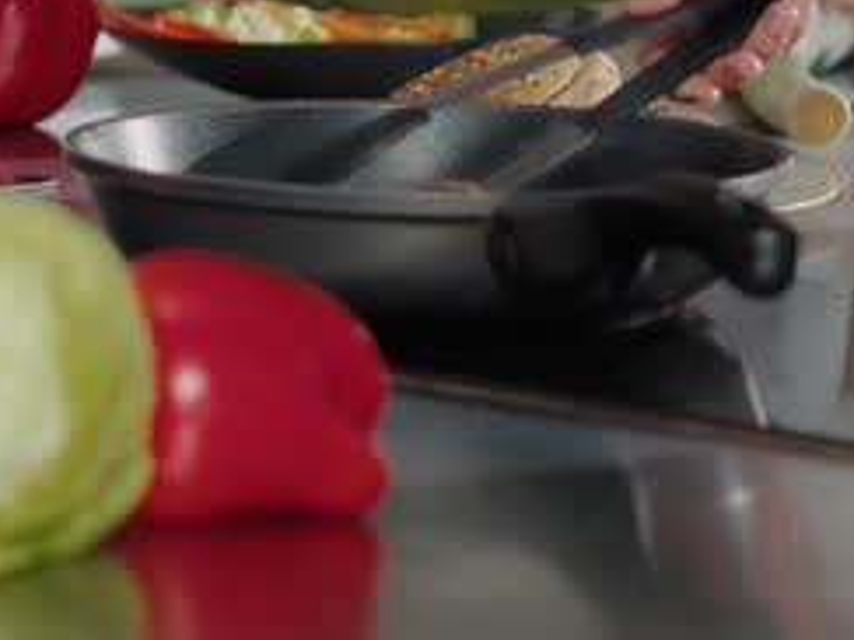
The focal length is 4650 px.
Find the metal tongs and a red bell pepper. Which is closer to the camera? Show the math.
Metal tongs: at (544, 152), depth ≈ 191.2 cm
Red bell pepper: at (257, 393), depth ≈ 155.2 cm
Compare the depths: 155.2 < 191.2
Closer to the camera: red bell pepper
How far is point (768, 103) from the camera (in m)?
2.445
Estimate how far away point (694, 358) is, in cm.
178.6
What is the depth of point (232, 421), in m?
1.547
